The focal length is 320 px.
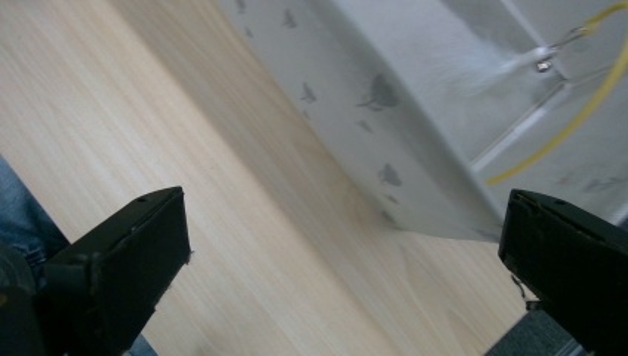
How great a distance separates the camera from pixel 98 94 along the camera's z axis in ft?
1.104

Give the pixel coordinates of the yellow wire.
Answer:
(569,126)

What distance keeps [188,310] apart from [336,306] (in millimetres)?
151

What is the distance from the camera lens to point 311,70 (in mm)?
231

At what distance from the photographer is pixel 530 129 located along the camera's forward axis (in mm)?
348

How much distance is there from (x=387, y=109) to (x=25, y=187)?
366 millimetres

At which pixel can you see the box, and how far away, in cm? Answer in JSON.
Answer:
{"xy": [413, 111], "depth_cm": 15.6}

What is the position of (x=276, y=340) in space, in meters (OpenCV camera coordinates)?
(-0.038, 0.166, 0.327)

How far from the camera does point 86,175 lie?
1.078ft

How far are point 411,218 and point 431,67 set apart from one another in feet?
0.619

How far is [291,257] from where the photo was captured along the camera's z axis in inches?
13.21

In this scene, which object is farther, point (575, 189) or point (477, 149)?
point (477, 149)

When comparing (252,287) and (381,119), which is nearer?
(381,119)

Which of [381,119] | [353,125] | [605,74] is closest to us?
[381,119]

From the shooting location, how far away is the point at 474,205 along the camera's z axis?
0.163 metres

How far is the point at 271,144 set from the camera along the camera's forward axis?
344mm

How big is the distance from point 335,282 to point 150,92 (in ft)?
0.919

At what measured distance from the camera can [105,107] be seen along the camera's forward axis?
0.336 m

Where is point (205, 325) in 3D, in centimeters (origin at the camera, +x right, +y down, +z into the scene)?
(-10.9, 14.9, 32.4)
